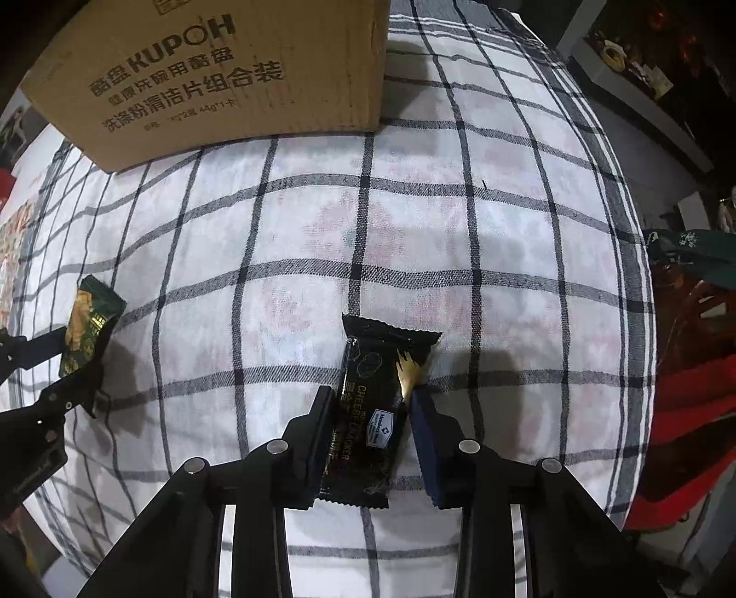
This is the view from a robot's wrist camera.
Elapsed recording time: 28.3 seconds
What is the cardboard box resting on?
The checked tablecloth
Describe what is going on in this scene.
A black gripper is reaching around a dark snack packet lying on a checked tablecloth. Another gripper at the left is by a small green and gold packet, and a brown cardboard box with printed writing sits at the back of the table.
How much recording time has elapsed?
28.3 seconds
From the camera, how far is pixel column 452, row 144? Report lengths in inches. No need to be exact. Number only.
6
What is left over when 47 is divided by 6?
The remainder is 5, because 6 times 7 is 42.
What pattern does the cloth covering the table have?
It has a grid of dark lines on a white background, with faint pinkish patches.
What's the distance from my viewpoint to the black cheese cracker packet at column 375, row 405? Report lengths in inches. No need to be exact. Number only.
4
